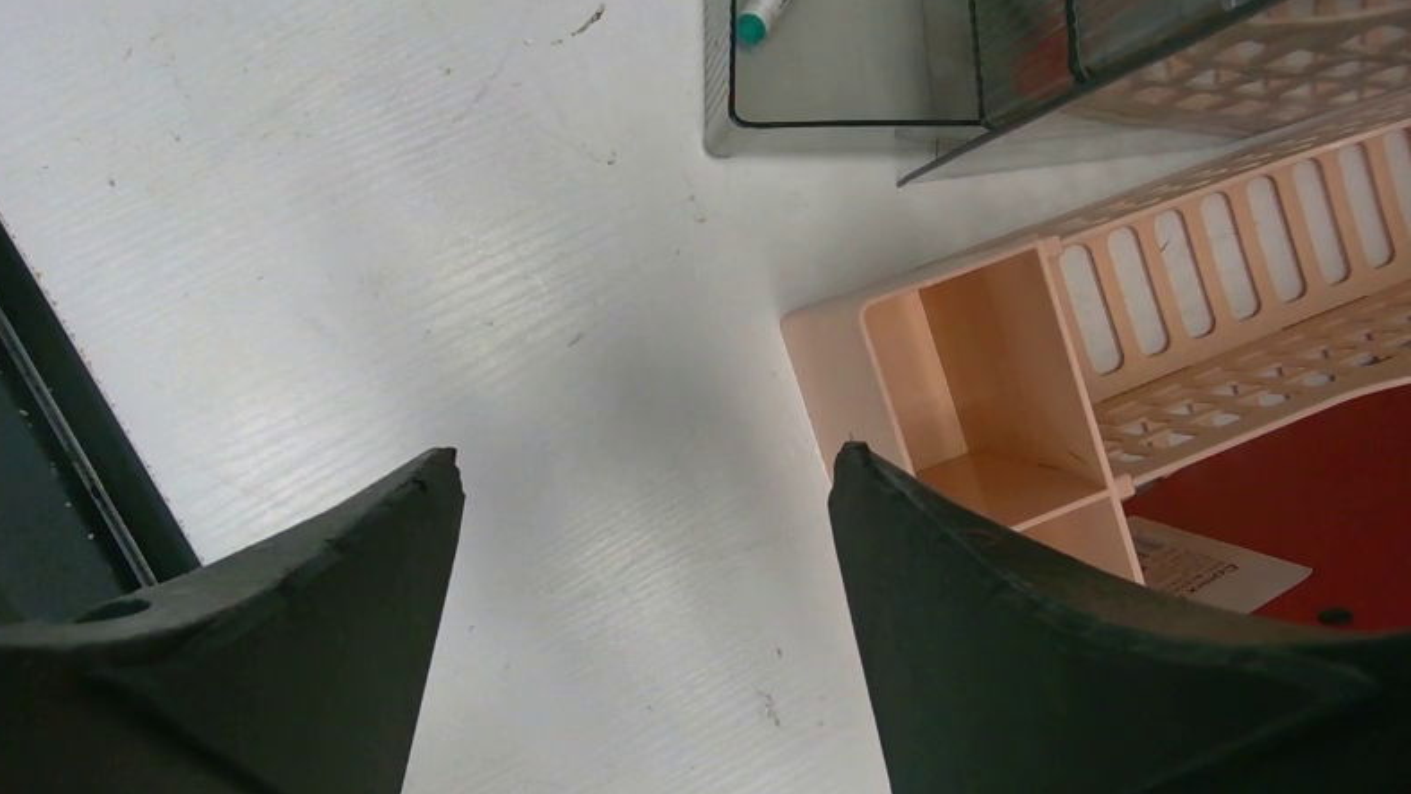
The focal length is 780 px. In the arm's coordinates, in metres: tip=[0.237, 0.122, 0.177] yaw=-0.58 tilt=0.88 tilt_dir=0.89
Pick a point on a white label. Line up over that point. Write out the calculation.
White label: pixel (1207, 572)
Going straight down, the gripper lands at: (605, 414)
Error right in the picture: about 0.206 m
Error up in the picture: about -0.054 m
Picture right, in the arm's axes = (cos(yaw), sin(yaw)) = (cos(-0.58), sin(-0.58)) = (0.836, -0.548)
Picture up, in the arm's axes = (-sin(yaw), cos(yaw)) = (0.548, 0.836)
Move = error right * picture right + error up * picture up = 0.206 * (0.836, -0.548) + (-0.054) * (0.548, 0.836) = (0.143, -0.158) m
Goal = tip + move = (0.237, 0.122) + (0.143, -0.158) = (0.380, -0.036) m
Distance to move = sqrt(0.143^2 + (-0.158)^2) = 0.213 m
Already lined up (within 0.02 m)? 0.213 >= 0.02, so no
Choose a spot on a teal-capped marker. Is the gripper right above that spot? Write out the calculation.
Teal-capped marker: pixel (770, 0)
Going straight down, the gripper lands at: (605, 414)
Error right in the picture: about 0.065 m
Error up in the picture: about 0.161 m
Picture right, in the arm's axes = (cos(yaw), sin(yaw)) = (cos(-0.58), sin(-0.58)) = (0.836, -0.548)
Picture up, in the arm's axes = (-sin(yaw), cos(yaw)) = (0.548, 0.836)
Move = error right * picture right + error up * picture up = 0.065 * (0.836, -0.548) + 0.161 * (0.548, 0.836) = (0.143, 0.099) m
Goal = tip + move = (0.237, 0.122) + (0.143, 0.099) = (0.380, 0.221) m
Distance to move = sqrt(0.143^2 + 0.099^2) = 0.174 m
Lined up (within 0.02 m)? 0.174 >= 0.02, so no
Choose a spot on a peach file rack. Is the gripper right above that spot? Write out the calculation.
Peach file rack: pixel (1071, 359)
Going straight down, the gripper lands at: (605, 414)
Error right in the picture: about 0.142 m
Error up in the picture: about 0.021 m
Picture right, in the arm's axes = (cos(yaw), sin(yaw)) = (cos(-0.58), sin(-0.58)) = (0.836, -0.548)
Picture up, in the arm's axes = (-sin(yaw), cos(yaw)) = (0.548, 0.836)
Move = error right * picture right + error up * picture up = 0.142 * (0.836, -0.548) + 0.021 * (0.548, 0.836) = (0.130, -0.060) m
Goal = tip + move = (0.237, 0.122) + (0.130, -0.060) = (0.367, 0.062) m
Distance to move = sqrt(0.130^2 + (-0.060)^2) = 0.143 m
Lined up (within 0.02 m)? 0.143 >= 0.02, so no
